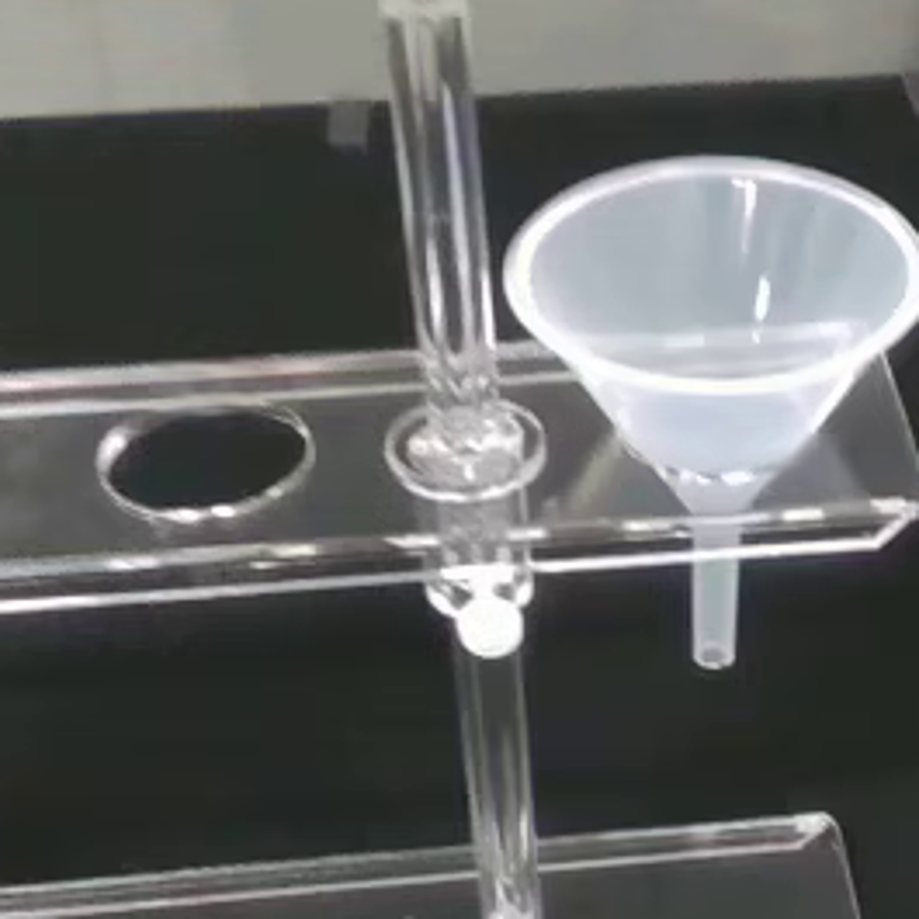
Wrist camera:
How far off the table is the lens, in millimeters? Approx. 456 millimeters.
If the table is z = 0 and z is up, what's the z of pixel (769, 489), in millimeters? Approx. 185 millimeters.
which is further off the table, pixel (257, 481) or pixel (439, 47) Pixel (439, 47).
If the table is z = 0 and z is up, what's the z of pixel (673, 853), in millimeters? Approx. 0 millimeters.
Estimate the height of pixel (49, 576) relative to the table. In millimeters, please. Approx. 184 millimeters.
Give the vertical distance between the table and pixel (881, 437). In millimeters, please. Approx. 186 millimeters.
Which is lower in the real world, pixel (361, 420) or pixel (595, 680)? Pixel (595, 680).
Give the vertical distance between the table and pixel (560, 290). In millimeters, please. Approx. 217 millimeters.
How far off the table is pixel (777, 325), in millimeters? Approx. 199 millimeters.
